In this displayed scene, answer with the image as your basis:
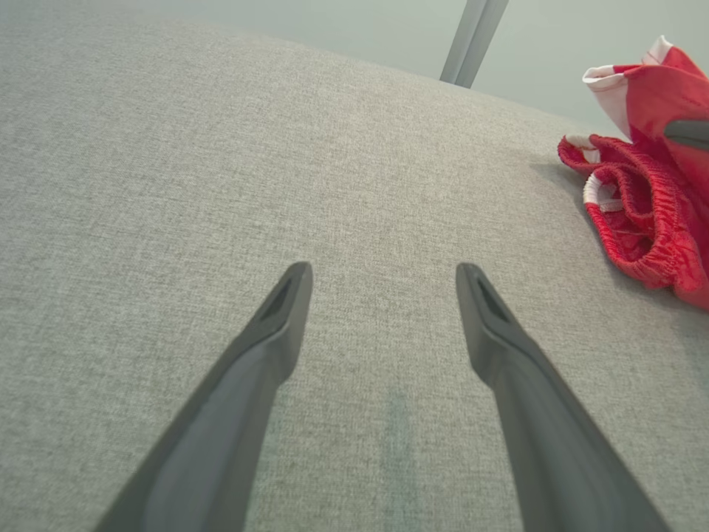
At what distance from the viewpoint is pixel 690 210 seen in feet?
0.632

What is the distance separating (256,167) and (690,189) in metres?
0.259

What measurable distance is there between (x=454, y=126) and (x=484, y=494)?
257mm

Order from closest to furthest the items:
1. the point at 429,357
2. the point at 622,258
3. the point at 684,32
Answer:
1. the point at 429,357
2. the point at 622,258
3. the point at 684,32

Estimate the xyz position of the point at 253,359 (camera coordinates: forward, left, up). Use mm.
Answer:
(75, 20, -19)

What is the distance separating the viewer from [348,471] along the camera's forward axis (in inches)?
5.02

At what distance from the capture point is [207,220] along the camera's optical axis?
6.88 inches

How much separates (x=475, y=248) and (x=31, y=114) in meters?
0.262

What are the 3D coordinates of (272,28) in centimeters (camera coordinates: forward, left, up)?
(62.1, 14.4, 42.3)

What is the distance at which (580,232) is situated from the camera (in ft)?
0.748

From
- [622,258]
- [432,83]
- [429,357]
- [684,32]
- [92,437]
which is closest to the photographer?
[92,437]

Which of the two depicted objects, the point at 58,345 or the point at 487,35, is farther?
the point at 487,35

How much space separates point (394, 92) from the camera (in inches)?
12.26

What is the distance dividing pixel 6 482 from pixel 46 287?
68 millimetres

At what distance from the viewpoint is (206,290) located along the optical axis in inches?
6.07

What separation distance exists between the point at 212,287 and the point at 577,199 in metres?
0.252

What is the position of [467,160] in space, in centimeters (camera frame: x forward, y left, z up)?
(25.5, -8.2, 7.7)

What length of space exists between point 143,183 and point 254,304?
89 mm

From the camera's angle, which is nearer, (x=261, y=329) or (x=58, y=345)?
(x=261, y=329)

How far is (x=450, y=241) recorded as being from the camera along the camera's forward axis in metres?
0.197

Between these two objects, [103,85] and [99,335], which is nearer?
[99,335]

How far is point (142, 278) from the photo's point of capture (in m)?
0.152

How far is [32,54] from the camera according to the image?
0.801 feet
